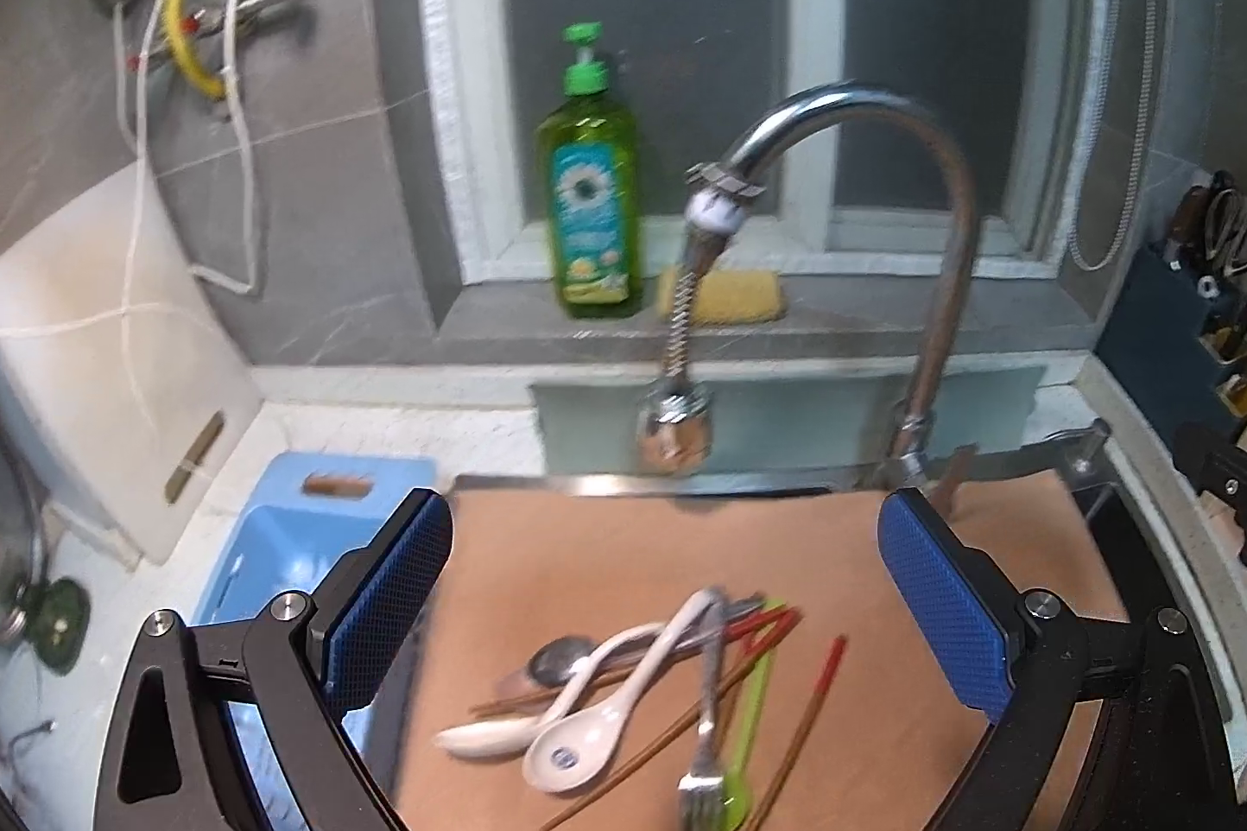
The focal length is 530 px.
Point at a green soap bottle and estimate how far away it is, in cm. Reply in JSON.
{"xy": [586, 142], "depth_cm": 43.2}
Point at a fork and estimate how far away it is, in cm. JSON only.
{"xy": [701, 786], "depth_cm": 22.4}
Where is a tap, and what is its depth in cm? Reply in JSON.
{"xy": [677, 408], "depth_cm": 33.3}
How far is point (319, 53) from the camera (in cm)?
34.6
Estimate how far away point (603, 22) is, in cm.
46.5
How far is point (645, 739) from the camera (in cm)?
25.6
